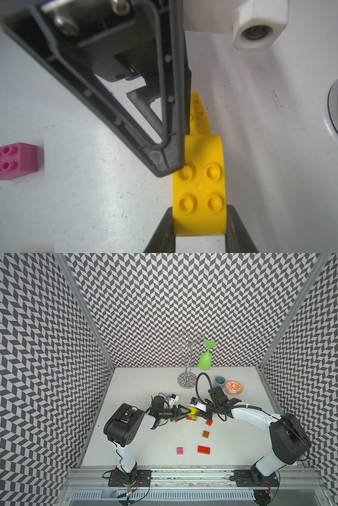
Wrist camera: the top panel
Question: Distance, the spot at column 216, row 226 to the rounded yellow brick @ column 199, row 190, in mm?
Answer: Close to 19 mm.

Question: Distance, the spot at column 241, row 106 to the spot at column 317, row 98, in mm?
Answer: Close to 133 mm.

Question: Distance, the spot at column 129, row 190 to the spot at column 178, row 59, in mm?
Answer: Close to 162 mm.

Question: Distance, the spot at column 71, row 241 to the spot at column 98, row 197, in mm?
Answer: Close to 46 mm.

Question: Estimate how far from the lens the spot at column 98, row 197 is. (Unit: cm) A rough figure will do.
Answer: I'd estimate 18 cm.

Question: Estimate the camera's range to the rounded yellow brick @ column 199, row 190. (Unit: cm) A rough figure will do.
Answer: It's 8 cm away.

